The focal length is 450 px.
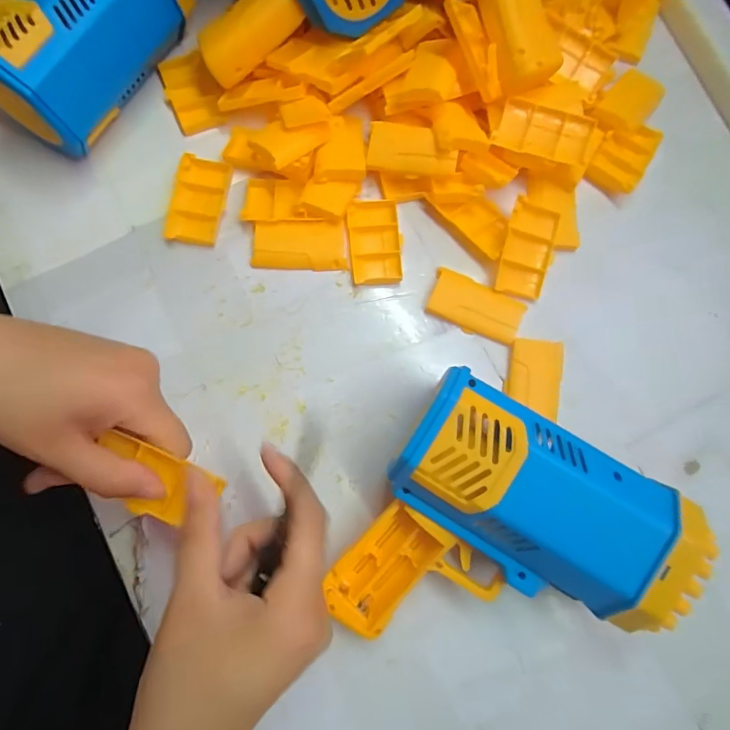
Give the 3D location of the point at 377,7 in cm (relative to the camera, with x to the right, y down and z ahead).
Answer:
(0.8, -24.8, 31.3)

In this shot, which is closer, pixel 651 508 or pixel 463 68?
pixel 651 508

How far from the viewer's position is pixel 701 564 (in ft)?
0.707

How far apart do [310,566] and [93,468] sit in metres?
0.107

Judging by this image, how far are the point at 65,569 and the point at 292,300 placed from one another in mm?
264

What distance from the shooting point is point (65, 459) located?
7.77 inches

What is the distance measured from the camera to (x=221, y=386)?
301 mm

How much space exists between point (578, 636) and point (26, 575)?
37.8cm

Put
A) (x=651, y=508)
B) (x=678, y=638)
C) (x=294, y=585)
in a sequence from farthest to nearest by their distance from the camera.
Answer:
(x=678, y=638), (x=651, y=508), (x=294, y=585)

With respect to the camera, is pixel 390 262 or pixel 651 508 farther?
pixel 390 262

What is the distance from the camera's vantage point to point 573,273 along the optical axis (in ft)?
1.094

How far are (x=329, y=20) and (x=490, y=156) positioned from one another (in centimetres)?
14.6

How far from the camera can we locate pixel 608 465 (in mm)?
229

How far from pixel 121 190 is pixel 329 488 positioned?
0.864ft

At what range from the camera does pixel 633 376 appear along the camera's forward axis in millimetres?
318

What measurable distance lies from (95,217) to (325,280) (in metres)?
0.175

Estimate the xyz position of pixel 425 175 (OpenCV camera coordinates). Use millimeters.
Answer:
(43, -134, 320)

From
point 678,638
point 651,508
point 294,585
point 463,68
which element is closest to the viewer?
point 294,585

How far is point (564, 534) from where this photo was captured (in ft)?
0.717

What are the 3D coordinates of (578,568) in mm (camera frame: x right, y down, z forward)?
(102, 97, 219)

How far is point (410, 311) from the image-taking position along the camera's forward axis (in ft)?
1.041

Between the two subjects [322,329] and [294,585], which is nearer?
[294,585]

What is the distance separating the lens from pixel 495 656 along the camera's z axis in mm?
272
